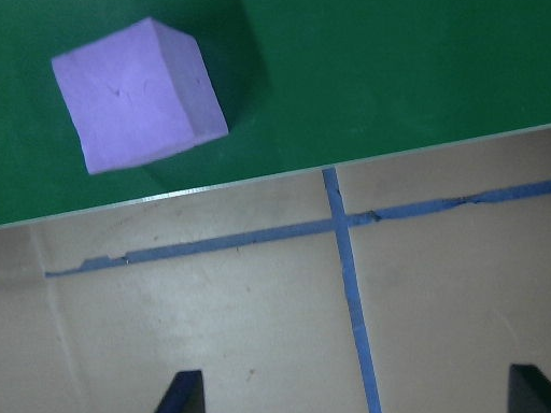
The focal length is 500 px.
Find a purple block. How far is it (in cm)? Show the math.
Pixel: (135, 86)
Edges: (72, 118), (206, 69)
Size in the image = √((206 − 72)² + (118 − 69)²) = 143 px
Actual size ≈ 7.7 cm
Depth = focal length × actual size ÷ size in the image = 500 × 7.7 ÷ 143 = 26.9 cm
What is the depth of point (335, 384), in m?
0.41
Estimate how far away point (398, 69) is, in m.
0.28
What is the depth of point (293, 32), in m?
0.29
